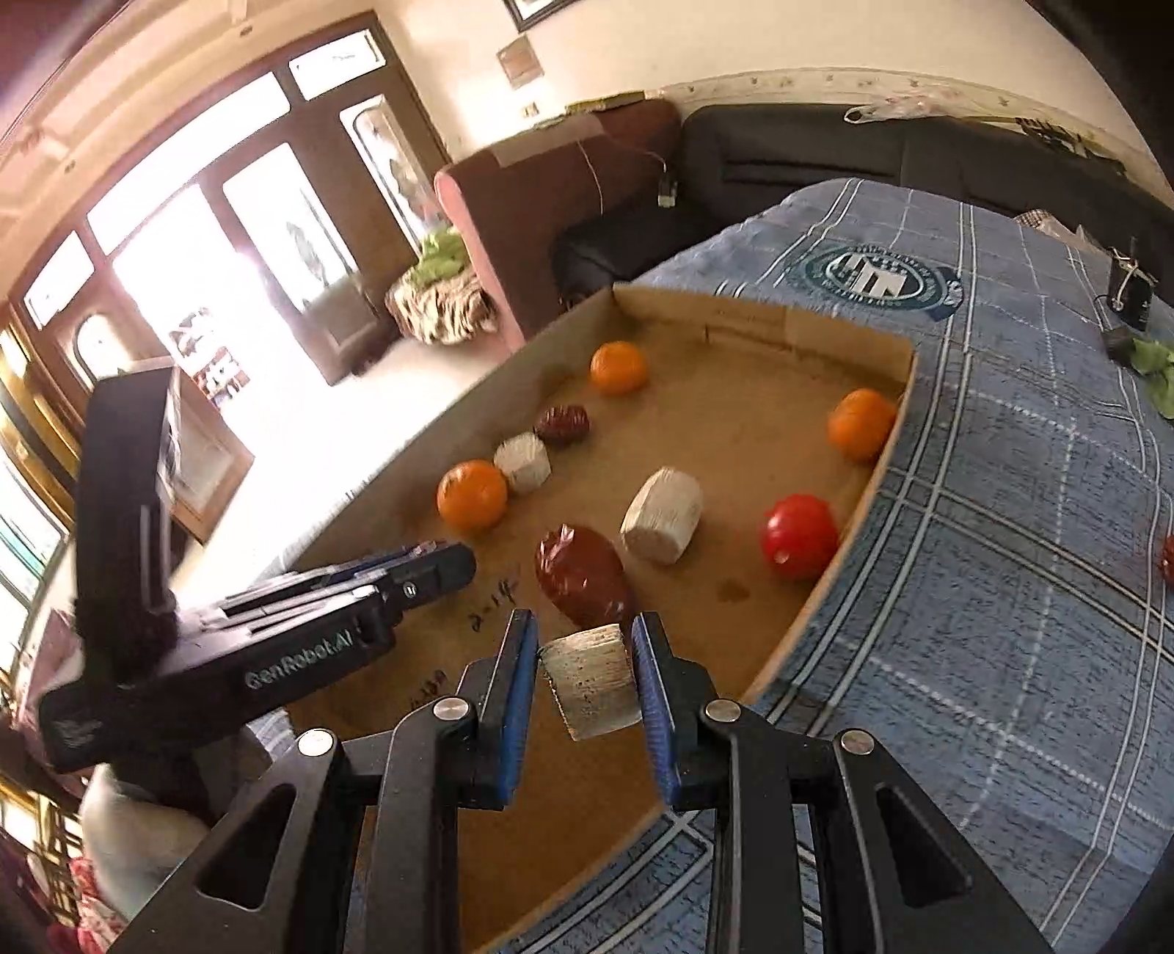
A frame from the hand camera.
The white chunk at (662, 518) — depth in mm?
161
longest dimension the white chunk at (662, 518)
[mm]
36
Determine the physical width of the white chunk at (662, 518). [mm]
25
